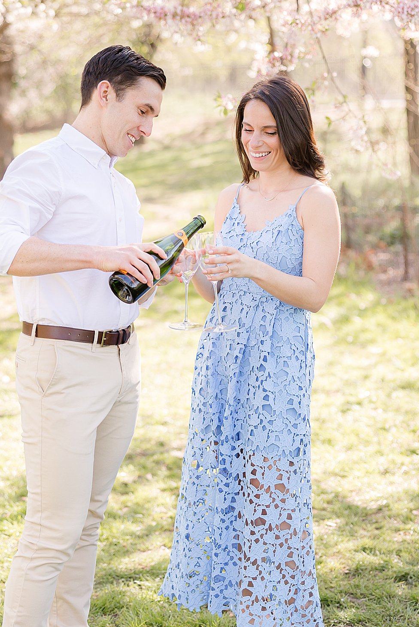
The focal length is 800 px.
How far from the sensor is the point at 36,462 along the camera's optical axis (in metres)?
2.68

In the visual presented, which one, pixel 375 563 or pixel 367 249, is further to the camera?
pixel 367 249

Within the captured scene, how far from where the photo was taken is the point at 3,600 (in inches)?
143

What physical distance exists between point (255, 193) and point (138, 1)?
2.52 meters

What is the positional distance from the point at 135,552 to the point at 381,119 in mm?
9847

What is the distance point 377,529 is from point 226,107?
8.24 ft

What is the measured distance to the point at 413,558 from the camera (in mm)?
4009

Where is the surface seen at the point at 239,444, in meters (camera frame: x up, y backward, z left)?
(-0.50, -3.13, -0.11)

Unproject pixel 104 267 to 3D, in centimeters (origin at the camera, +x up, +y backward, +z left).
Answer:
(14, -243, 32)

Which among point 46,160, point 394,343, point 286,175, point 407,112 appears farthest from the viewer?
point 407,112

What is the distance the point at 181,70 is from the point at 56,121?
519 cm

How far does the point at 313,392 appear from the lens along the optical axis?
6483 millimetres

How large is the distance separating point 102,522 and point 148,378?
246 centimetres

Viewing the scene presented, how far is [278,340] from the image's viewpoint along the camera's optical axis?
9.93ft

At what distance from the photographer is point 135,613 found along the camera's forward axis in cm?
353

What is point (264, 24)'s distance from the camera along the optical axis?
13.8 m

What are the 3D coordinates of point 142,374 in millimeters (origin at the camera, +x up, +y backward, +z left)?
(-523, -6950, 578)

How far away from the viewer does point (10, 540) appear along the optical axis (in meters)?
4.18

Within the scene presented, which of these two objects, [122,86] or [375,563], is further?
[375,563]

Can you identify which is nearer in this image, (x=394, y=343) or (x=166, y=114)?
(x=394, y=343)

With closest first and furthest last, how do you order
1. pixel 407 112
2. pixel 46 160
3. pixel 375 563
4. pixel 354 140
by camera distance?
pixel 46 160
pixel 375 563
pixel 354 140
pixel 407 112

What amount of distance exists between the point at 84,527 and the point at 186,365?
13.9ft

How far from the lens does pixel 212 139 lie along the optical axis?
2380 cm
